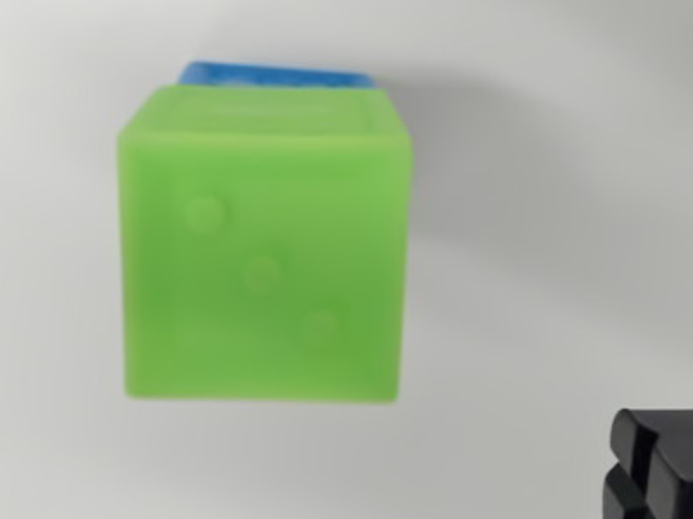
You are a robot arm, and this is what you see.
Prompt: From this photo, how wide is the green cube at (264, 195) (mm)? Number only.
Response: 54

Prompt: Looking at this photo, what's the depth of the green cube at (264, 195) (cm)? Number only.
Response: 16.3

